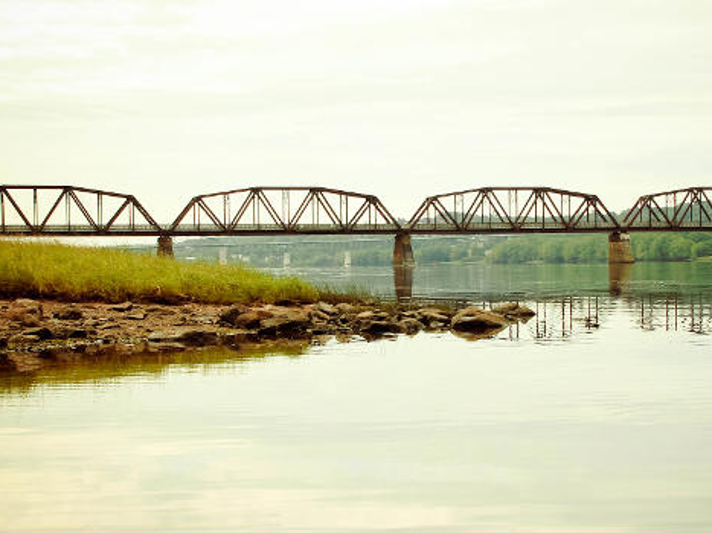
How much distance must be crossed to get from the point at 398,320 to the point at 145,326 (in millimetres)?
8729

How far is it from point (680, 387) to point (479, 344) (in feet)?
33.9

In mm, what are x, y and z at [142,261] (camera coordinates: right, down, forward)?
(-9003, -225, 46007)

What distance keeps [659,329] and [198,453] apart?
25224 millimetres

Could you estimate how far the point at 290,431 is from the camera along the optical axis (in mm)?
16298

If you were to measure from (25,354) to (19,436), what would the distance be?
12.8 m

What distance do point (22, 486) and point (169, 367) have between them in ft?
38.5

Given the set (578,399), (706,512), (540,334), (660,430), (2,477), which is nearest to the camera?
(706,512)

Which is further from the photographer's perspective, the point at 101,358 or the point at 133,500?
the point at 101,358

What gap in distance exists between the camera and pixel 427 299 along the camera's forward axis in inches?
2404

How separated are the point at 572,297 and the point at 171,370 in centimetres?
4221

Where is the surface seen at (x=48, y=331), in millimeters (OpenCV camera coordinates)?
(-8723, 1841, 31053)

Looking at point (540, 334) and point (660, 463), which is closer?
point (660, 463)

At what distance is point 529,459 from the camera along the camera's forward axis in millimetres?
14000

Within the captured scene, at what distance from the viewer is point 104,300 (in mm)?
37911

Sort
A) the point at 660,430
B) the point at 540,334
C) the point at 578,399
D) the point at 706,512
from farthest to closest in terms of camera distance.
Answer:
the point at 540,334, the point at 578,399, the point at 660,430, the point at 706,512

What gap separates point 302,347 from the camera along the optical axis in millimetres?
29888

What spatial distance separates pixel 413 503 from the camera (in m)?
12.0

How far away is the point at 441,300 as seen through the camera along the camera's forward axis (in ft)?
193

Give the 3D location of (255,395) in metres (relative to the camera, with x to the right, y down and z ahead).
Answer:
(-1.87, 2.41, 20.17)

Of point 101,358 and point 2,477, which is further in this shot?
point 101,358

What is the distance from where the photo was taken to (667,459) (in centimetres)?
1386

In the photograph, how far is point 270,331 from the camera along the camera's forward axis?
113 ft
